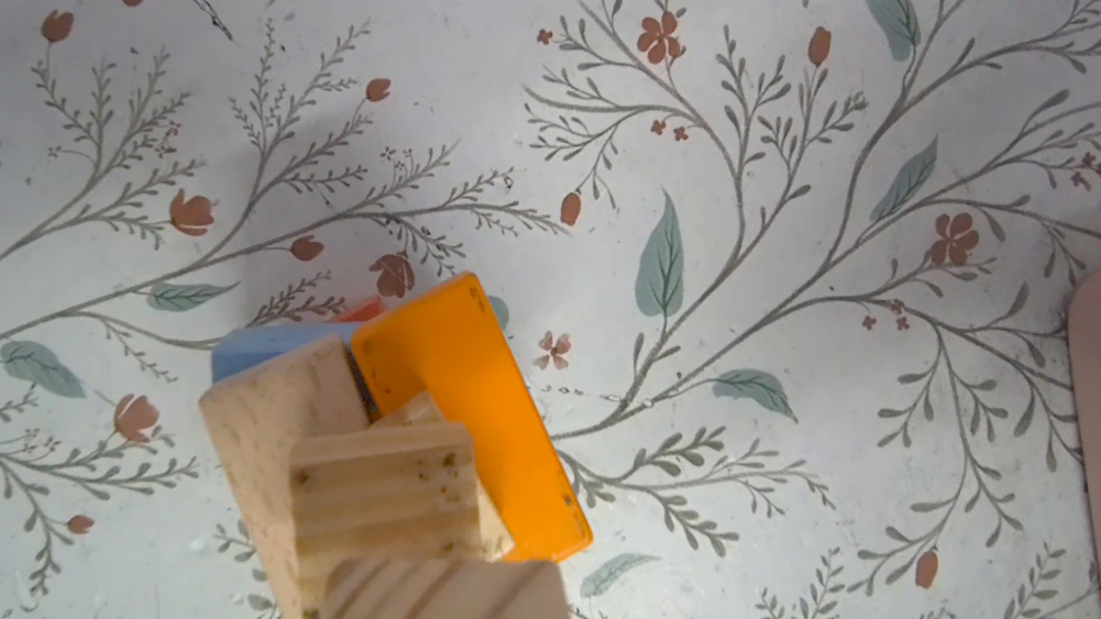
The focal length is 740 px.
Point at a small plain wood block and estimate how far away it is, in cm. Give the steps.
Location: (386, 486)
Endpoints: (296, 544), (480, 517)
Size in the image = √((480 - 296)² + (544 - 517)²) = 186 px
Physical size ≈ 2.9 cm
Distance = focal length · physical size / size in the image = 740 · 2.9 / 186 = 11.5 cm
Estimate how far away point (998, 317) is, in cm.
22.5
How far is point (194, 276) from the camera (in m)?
0.199
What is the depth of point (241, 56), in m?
0.196
